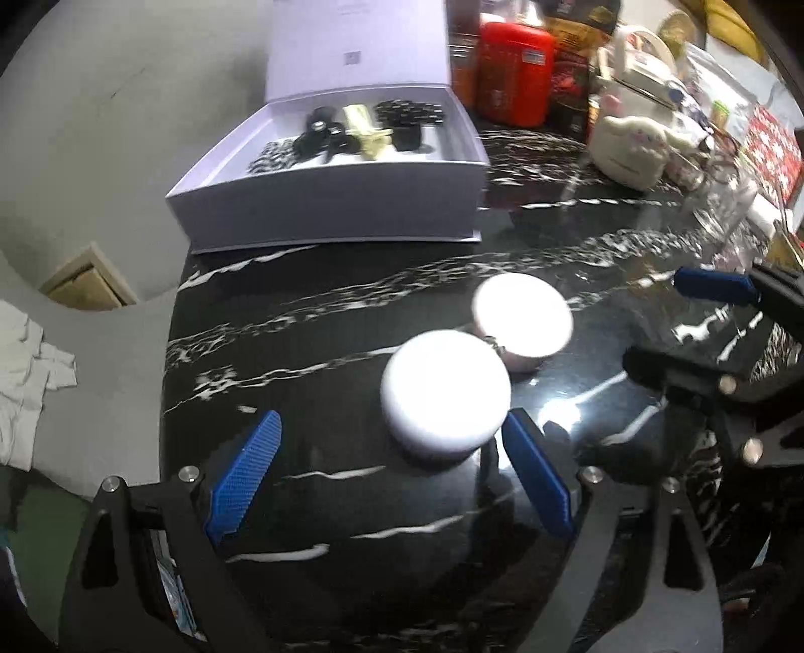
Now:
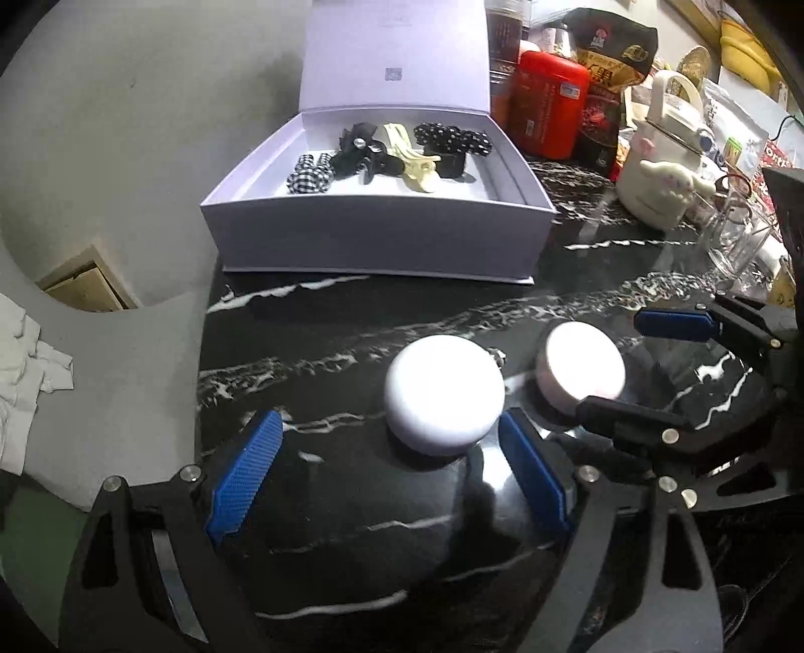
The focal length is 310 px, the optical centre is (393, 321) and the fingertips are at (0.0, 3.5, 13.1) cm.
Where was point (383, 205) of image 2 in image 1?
[328, 175]
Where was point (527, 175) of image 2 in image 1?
[470, 137]
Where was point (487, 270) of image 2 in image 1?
[431, 230]
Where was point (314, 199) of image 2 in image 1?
[268, 177]
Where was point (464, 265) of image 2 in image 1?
[405, 227]
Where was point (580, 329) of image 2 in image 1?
[518, 280]
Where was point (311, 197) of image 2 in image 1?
[265, 176]
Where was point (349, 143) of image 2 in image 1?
[310, 127]
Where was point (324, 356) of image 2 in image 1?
[269, 319]
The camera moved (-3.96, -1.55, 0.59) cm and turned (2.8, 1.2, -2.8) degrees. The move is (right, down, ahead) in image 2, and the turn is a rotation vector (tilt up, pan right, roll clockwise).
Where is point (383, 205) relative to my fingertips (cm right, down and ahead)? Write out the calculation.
Match in image 1: (328, 175)
Lens distortion: too large to triangulate
Depth ≈ 16.6 cm
Right of the camera ≈ -0.5 cm
Down from the camera ≈ -6.6 cm
Offset = (right, down, depth) - fingertips = (-0.5, -6.6, 16.6) - (0.0, 3.5, 13.1) = (-0.5, -10.1, 3.5) cm
Between the fingers? no
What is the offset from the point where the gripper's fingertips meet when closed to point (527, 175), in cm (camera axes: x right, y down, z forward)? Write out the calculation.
Match in image 1: (470, 137)
Lens distortion: too large to triangulate
Depth ≈ 19.5 cm
Right of the camera ≈ 10.0 cm
Down from the camera ≈ -10.8 cm
Offset = (right, down, depth) - fingertips = (10.0, -10.8, 19.5) - (0.0, 3.5, 13.1) = (10.0, -14.3, 6.4) cm
Between the fingers? no
